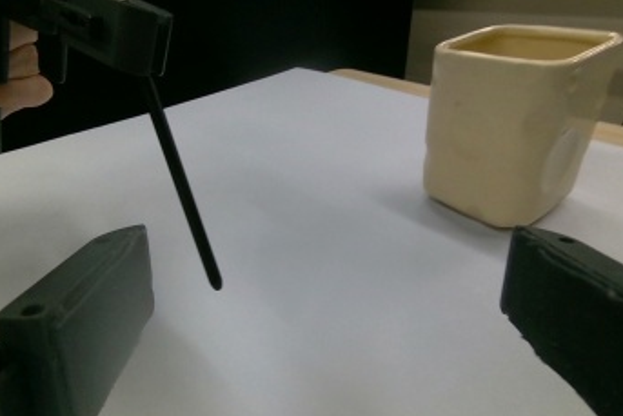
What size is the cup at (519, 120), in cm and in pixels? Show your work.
True size ≈ 13.4 cm
Endpoints: (508, 225), (530, 25)
Size in pixels = sqrt((530 - 508)^2 + (225 - 25)^2) = 201 px
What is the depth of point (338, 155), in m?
0.375
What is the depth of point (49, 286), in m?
0.066
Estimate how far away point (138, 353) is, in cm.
20.8
